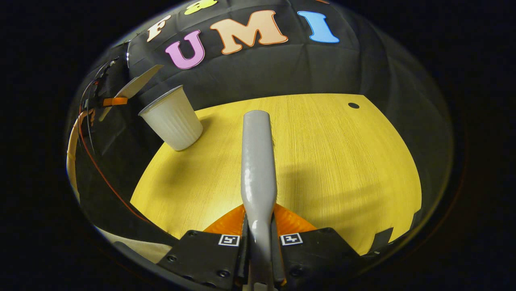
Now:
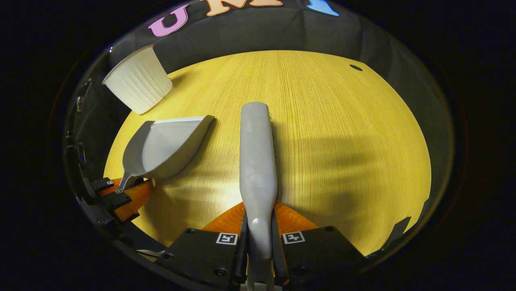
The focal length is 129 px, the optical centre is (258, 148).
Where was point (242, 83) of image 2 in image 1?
hidden
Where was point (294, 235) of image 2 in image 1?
on the gripper
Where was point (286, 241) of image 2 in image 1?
on the gripper
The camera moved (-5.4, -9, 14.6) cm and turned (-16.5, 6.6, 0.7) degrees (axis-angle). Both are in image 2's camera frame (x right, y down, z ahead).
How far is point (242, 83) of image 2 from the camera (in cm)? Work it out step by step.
In image 1: hidden, so can't triangulate
Depth ≈ 24.7 cm
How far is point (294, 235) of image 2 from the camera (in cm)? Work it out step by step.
In image 1: it moves with the camera, so can't triangulate
Depth ≈ 6.3 cm
